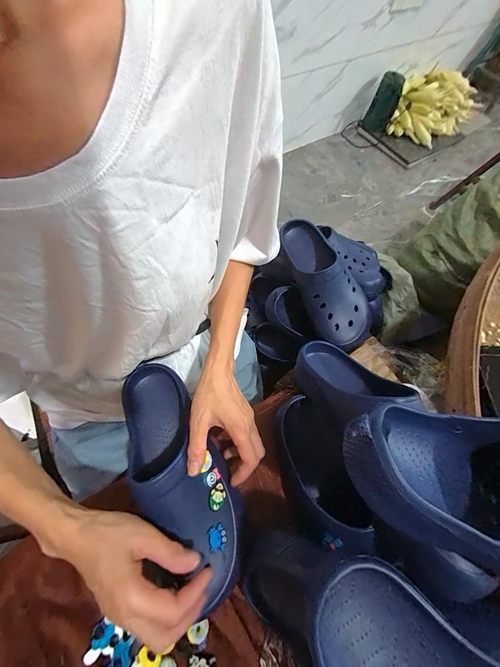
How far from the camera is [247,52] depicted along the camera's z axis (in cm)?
18.3

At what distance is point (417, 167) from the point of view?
2.06 meters

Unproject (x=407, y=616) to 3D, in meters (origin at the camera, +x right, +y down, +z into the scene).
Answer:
(0.114, 0.206, 0.197)

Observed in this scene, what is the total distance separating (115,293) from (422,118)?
9.353 ft

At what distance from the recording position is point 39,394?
0.44m

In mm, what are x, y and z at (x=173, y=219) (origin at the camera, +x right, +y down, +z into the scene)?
(-60, -90, 213)

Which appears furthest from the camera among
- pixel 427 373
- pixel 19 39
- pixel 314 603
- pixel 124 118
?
pixel 427 373

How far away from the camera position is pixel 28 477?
268mm

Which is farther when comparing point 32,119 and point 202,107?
point 202,107

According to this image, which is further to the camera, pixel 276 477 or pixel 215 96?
pixel 276 477

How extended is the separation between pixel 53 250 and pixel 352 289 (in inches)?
17.05

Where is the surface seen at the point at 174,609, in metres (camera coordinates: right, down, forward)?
(-0.063, 0.229, 0.225)

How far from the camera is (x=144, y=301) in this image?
24.1 centimetres

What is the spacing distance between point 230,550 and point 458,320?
0.44 m

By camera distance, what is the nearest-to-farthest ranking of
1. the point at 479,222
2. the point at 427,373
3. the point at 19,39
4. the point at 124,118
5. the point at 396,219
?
1. the point at 19,39
2. the point at 124,118
3. the point at 427,373
4. the point at 479,222
5. the point at 396,219

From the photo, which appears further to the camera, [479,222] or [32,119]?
[479,222]

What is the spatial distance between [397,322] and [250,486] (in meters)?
0.79

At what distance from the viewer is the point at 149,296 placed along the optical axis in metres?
0.24

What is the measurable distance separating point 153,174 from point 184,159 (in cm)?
2.8

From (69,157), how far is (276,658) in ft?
1.68

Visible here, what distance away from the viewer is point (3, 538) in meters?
0.62

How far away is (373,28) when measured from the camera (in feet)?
5.49

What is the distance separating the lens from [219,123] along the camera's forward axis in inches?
7.79
